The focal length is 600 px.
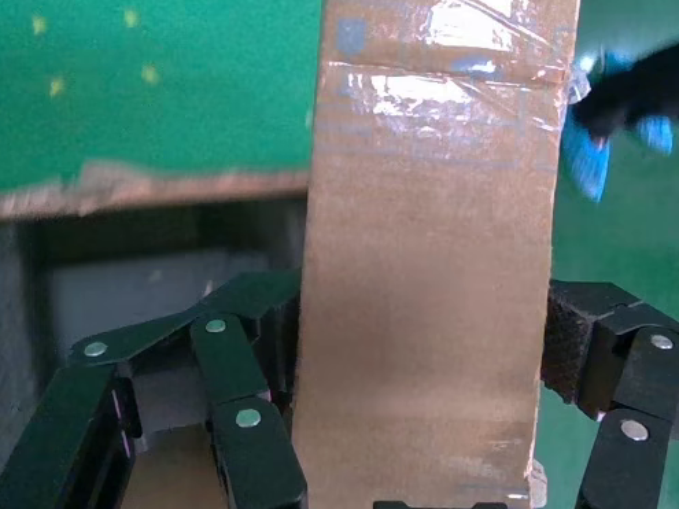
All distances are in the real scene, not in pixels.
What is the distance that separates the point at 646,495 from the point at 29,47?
1.959 ft

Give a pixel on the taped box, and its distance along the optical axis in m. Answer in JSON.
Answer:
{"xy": [435, 199], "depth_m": 0.121}

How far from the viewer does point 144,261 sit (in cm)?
55.9

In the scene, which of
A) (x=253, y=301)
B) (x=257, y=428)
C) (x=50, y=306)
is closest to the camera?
(x=257, y=428)

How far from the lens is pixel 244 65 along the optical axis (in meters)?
0.586

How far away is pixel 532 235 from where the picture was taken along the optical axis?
0.121 meters

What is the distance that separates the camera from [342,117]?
11.8 cm

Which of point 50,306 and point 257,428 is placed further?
point 50,306

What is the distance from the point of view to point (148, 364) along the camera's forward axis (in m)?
0.108

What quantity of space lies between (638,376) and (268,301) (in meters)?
0.071

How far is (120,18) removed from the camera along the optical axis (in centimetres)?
55.2

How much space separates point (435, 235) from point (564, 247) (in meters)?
1.458

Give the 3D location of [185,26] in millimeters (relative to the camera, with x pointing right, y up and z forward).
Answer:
(-145, 217, 568)

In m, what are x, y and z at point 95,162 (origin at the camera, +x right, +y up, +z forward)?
(-0.226, 0.086, 0.566)

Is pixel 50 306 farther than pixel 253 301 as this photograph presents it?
Yes

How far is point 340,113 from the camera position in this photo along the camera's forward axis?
11.8cm

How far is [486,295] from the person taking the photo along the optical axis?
0.123 m

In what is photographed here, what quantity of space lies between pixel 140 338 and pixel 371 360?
45 mm
